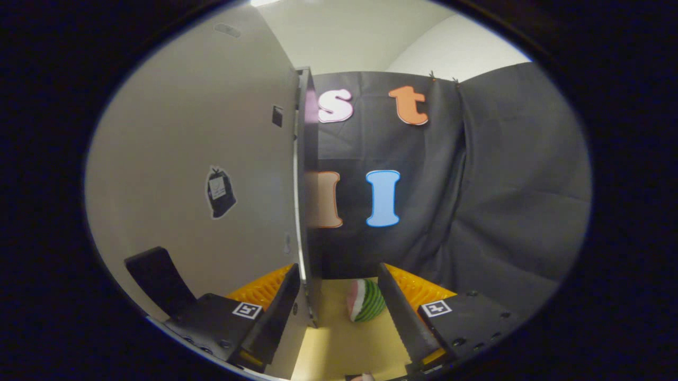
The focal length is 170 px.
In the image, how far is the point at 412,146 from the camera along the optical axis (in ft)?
2.83

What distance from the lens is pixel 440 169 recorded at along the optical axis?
831 mm

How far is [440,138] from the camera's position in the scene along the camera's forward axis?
2.686ft

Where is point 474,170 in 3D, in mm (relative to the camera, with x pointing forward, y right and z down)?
(721, 693, -163)

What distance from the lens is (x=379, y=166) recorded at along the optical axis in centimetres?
89.6

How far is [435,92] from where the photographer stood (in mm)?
743

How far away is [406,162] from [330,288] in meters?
0.87

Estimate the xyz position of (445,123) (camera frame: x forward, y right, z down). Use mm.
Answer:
(777, 581, -486)

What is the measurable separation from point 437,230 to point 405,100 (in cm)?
89.4

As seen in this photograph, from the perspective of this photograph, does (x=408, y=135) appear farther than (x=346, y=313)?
Yes

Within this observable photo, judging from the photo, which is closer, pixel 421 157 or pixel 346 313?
pixel 346 313

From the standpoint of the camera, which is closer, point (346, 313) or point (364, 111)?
point (346, 313)

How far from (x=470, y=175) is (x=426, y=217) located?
0.37 meters

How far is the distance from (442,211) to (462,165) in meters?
0.33

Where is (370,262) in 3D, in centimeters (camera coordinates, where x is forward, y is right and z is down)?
(98.4, 16.5, 45.8)

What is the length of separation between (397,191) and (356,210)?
0.840 ft

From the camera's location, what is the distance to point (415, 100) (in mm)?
793

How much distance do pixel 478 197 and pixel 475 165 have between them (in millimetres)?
197

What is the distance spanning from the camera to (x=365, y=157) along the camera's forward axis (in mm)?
892

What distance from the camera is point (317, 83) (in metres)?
0.80

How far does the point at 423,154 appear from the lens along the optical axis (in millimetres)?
868
